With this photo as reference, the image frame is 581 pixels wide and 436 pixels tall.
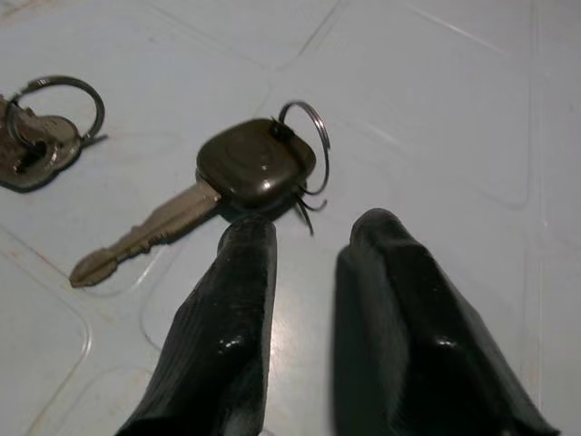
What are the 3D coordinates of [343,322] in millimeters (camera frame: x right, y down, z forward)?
(15, 30, 101)

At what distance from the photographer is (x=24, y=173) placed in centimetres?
10.7

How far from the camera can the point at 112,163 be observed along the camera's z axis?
0.375 ft

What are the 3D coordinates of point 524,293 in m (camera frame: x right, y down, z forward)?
(0.074, 0.025, 0.114)

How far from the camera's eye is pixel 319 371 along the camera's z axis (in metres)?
0.092

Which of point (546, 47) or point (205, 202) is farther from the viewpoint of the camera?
point (546, 47)

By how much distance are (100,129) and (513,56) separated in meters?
0.204

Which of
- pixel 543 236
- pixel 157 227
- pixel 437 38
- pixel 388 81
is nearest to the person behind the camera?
pixel 157 227

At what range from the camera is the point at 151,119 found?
12.7cm

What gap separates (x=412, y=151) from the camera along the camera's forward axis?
0.141 meters

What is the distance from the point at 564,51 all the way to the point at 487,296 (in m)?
0.177

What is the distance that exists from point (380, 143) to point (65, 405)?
0.124 m

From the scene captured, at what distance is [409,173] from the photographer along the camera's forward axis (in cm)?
13.5

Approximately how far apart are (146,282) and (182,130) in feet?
0.181

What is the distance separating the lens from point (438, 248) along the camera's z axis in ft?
0.387

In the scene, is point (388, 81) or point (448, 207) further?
point (388, 81)

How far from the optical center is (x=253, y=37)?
0.164 metres

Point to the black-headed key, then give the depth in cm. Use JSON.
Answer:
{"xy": [255, 163], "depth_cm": 11.2}
